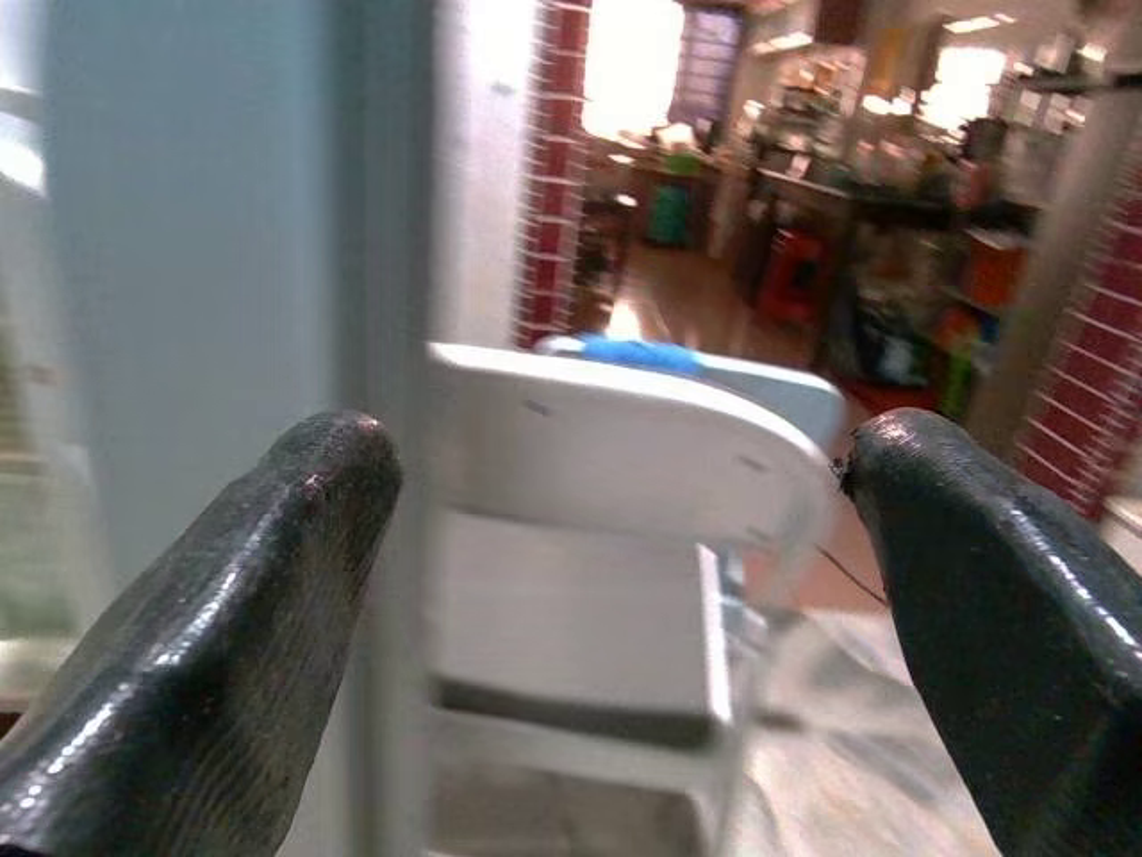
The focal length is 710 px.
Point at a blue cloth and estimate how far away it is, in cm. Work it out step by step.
Pixel: (628, 352)
Edge pixels: (585, 345), (699, 362)
Span in the image = √((699 - 585)² + (362 - 345)²) = 115 px
Real span ≈ 13.4 cm
Depth = focal length · real span / span in the image = 710 · 13.4 / 115 = 82.7 cm
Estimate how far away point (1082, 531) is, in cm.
6.7
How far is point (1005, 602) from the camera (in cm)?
6.7
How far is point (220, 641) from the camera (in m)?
0.058
